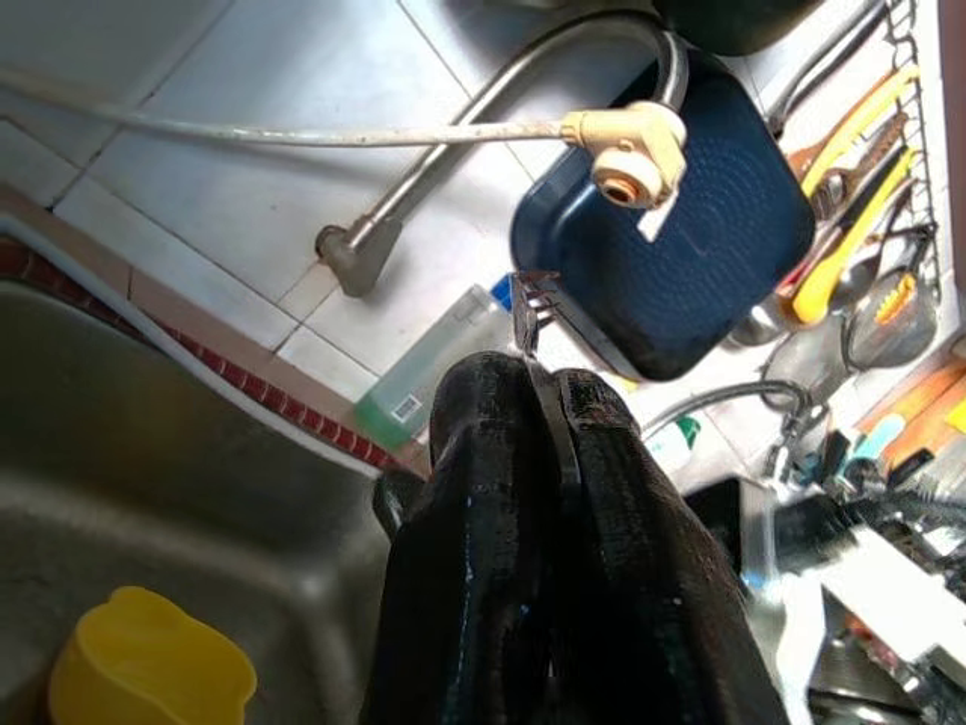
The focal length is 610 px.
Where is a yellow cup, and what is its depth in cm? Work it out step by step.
Position in the image: (150, 665)
Edge pixels: (59, 655), (248, 655)
Apparent size = 248 − 59 = 189 px
Physical size ≈ 10.6 cm
Depth = focal length × physical size ÷ apparent size = 610 × 10.6 ÷ 189 = 34.2 cm
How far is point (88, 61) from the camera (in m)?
0.37
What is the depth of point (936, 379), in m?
1.10
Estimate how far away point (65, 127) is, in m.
0.38
